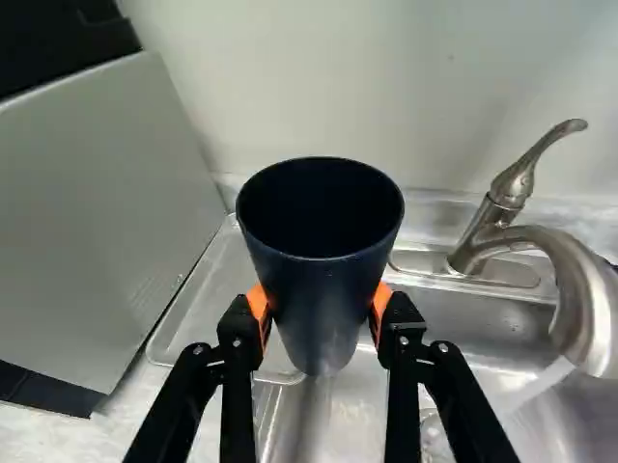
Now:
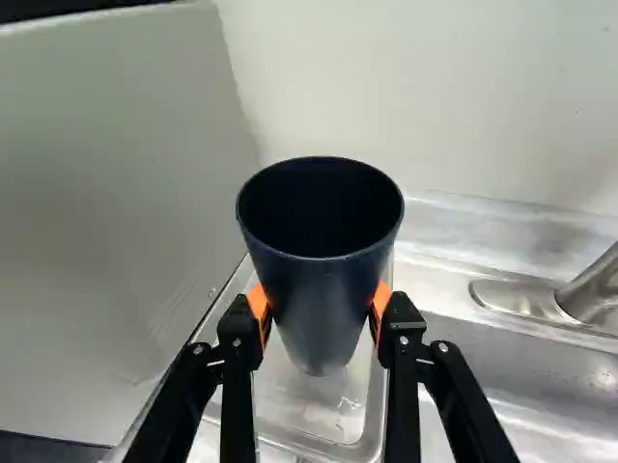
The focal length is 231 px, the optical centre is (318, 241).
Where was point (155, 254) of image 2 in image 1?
[127, 246]
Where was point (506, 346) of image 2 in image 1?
[415, 299]
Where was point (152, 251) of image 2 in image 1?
[124, 244]
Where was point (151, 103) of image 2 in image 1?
[114, 134]
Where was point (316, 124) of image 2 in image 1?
[256, 135]
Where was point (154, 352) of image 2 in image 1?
[133, 324]
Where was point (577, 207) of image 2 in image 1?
[461, 190]
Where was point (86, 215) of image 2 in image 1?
[74, 219]
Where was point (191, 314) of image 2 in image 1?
[162, 296]
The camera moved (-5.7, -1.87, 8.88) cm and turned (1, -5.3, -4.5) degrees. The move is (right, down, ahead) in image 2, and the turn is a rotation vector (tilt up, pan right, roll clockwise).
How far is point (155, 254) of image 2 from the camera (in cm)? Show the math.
In image 1: (127, 246)
Lens distortion: small
With the camera's turn undone = (127, 246) rotated by (-1, 5.3, 4.5) degrees = (161, 236)
Shift in y = 236 - 254 = -18 px
Pixels from centre = 236 - 241 = -5 px
Depth = (focal length * move down - pixels from centre * move ahead) / shift = (231 * (-1.87) - (-5) * 8.88) / (-18) = (-431.97 - (-44.4)) / (-18) = -387.57 / (-18) = 21.5 cm
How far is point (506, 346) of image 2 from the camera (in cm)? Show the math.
In image 1: (415, 299)
Lens distortion: small
With the camera's turn undone = (415, 299) rotated by (-1, 5.3, 4.5) degrees = (436, 315)
Shift in x = 436 - 506 = -70 px
Pixels from centre = 436 - 318 = 118 px
Depth = (focal length * move right - pixels from centre * move ahead) / shift = (231 * (-5.7) - 118 * 8.88) / (-70) = (-1316.7 - 1047.84) / (-70) = -2364.54 / (-70) = 33.8 cm
